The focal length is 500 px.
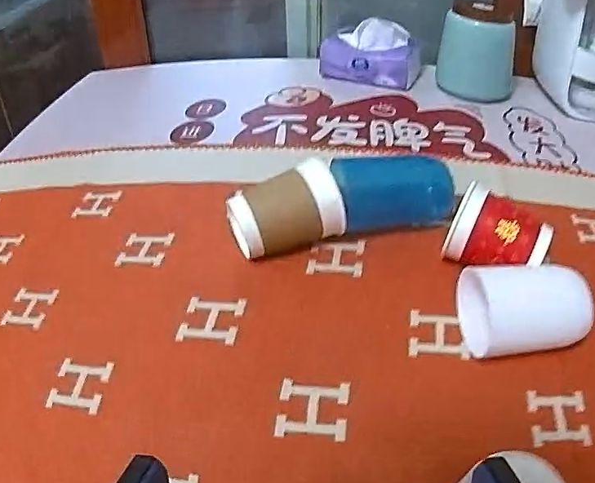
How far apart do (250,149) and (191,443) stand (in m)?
0.378

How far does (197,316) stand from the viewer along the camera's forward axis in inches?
15.84

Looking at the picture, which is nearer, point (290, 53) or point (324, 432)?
point (324, 432)

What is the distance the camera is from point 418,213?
452 mm

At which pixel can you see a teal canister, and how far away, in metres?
[474, 53], 0.664 metres

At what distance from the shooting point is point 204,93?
2.463 ft

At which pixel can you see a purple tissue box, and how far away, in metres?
(372, 61), 0.723 metres

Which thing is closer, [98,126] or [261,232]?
[261,232]

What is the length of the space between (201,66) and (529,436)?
782 millimetres

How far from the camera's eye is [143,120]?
69.3cm

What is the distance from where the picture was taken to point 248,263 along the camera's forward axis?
1.474 feet

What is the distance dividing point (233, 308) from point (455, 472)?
0.217m

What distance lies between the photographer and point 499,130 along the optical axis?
0.641 meters

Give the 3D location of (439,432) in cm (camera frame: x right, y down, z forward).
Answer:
(9.6, 12.8, 31.2)

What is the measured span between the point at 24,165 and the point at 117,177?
0.592 ft

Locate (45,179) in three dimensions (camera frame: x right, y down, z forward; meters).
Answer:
(-0.326, -0.092, 0.595)

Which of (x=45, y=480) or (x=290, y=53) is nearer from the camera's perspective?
(x=45, y=480)

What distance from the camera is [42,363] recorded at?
37.2 cm

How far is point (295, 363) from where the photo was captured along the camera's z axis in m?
0.363
